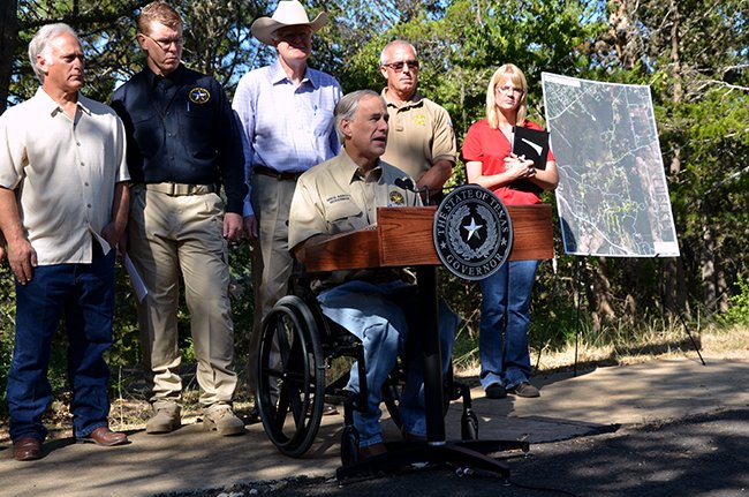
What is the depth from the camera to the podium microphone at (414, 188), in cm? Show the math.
Edges: (396, 178), (433, 202)
Actual size across the line of sight ≈ 18.4 cm
Size in pixels = √((433 − 396)² + (202 − 178)²) = 44 px
Focal length ≈ 1090 px
Depth = focal length × actual size ÷ size in pixels = 1090 × 18.4 ÷ 44 = 455.8 cm
